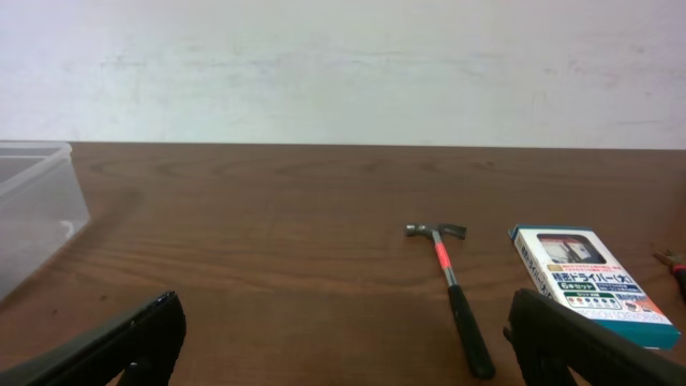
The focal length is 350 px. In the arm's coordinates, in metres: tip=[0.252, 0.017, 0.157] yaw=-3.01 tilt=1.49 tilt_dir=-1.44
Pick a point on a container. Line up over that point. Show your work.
Container: at (44, 210)
Where the gripper would land: below the image
Gap right in the image ≈ -0.305 m
Gap up in the image ≈ 0.229 m
Image right, in the arm's axes = (cos(yaw), sin(yaw)) = (cos(-3.01), sin(-3.01)) = (-0.991, -0.131)
Image up, in the arm's axes = (-sin(yaw), cos(yaw)) = (0.131, -0.991)
Move = gap right × image right + gap up × image up = -0.305 × (-0.991, -0.131) + 0.229 × (0.131, -0.991) = (0.332, -0.187) m
Target = tip + move = (0.252, 0.017) + (0.332, -0.187) = (0.584, -0.170) m
Distance to move = √(0.332² + (-0.187)²) = 0.381 m
Lined up before the move (within 0.02 m)? 0.381 ≥ 0.02, so no
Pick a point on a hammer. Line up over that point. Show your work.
Hammer: at (482, 369)
Where the gripper would land: below the image
Gap right in the image ≈ 0.096 m
Gap up in the image ≈ 0.089 m
Image right, in the arm's axes = (cos(yaw), sin(yaw)) = (cos(-3.01), sin(-3.01)) = (-0.991, -0.131)
Image up, in the arm's axes = (-sin(yaw), cos(yaw)) = (0.131, -0.991)
Move = gap right × image right + gap up × image up = 0.096 × (-0.991, -0.131) + 0.089 × (0.131, -0.991) = (-0.083, -0.101) m
Target = tip + move = (0.252, 0.017) + (-0.083, -0.101) = (0.169, -0.084) m
Distance to move = √((-0.083)² + (-0.101)²) = 0.131 m
Lined up before the move (within 0.02 m)? 0.131 ≥ 0.02, so no
